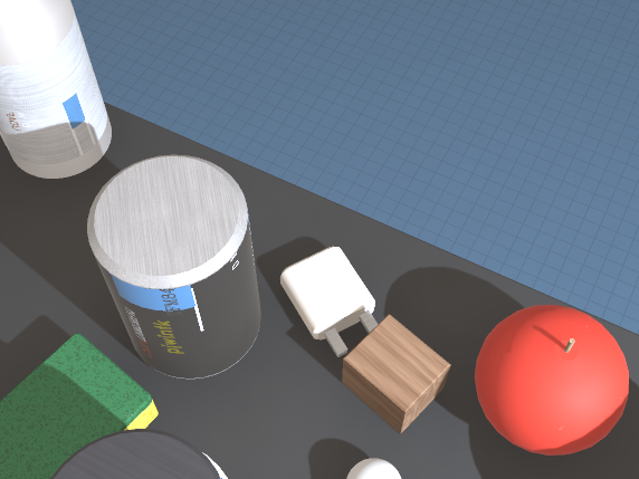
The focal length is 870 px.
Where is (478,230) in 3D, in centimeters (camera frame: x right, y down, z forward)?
(28.8, -1.6, 156.5)

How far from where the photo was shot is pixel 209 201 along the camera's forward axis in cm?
40.2

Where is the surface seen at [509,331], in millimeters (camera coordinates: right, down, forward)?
(93, 45, 423)

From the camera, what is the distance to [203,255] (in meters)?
0.39

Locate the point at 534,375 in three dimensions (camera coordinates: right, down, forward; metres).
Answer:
(0.101, 0.064, 0.404)

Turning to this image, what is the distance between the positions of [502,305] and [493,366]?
0.275 ft

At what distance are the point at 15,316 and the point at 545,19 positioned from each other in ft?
5.21

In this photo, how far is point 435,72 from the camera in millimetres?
1768

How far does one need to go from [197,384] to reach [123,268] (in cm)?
11.2

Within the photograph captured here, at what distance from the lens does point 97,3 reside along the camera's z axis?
6.147ft

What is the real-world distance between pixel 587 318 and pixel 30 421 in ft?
0.92

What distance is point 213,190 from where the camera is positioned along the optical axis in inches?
15.96

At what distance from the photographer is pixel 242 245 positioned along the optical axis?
1.308ft

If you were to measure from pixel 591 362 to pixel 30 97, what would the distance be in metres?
0.33

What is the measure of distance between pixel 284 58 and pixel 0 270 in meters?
1.34

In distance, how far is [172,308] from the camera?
0.40 metres

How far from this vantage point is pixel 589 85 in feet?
5.74

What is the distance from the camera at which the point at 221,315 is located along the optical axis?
421mm
